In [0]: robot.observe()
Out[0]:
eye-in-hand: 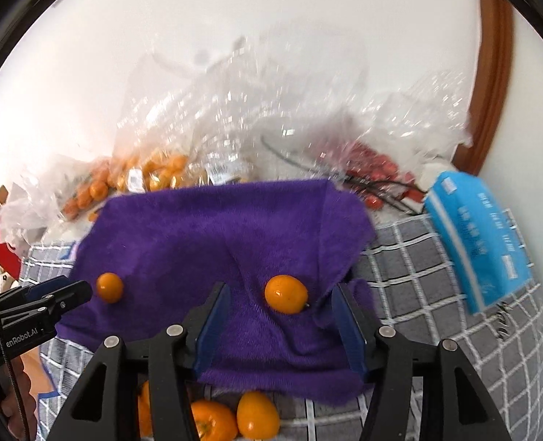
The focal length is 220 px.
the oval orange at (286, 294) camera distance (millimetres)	173
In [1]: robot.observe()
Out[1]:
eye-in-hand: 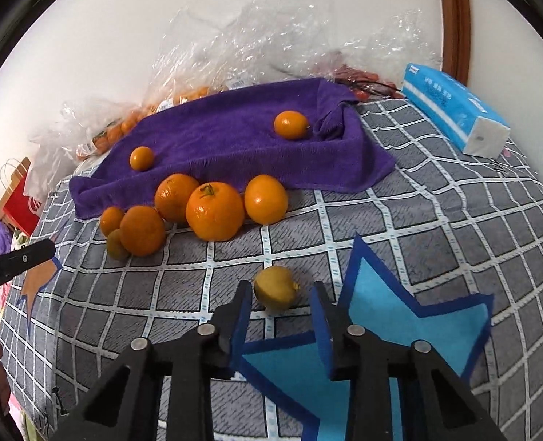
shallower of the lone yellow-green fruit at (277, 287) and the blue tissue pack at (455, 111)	lone yellow-green fruit
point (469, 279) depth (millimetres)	96
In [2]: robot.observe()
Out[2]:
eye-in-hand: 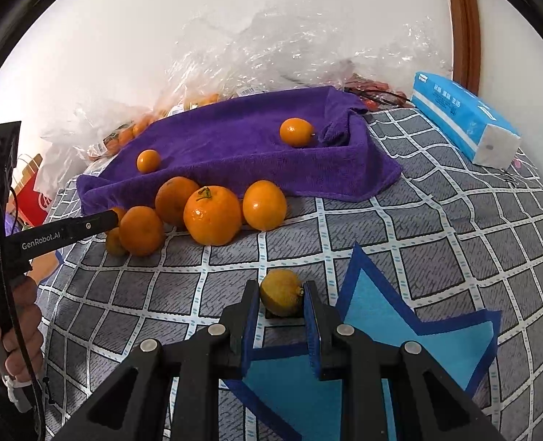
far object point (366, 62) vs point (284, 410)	point (366, 62)
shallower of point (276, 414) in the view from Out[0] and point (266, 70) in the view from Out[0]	point (276, 414) in the view from Out[0]
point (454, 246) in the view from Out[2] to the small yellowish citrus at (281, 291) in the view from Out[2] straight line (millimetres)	113
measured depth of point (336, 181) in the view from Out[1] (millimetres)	170
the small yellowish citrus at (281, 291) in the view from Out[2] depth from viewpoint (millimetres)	106
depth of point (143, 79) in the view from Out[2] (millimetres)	417
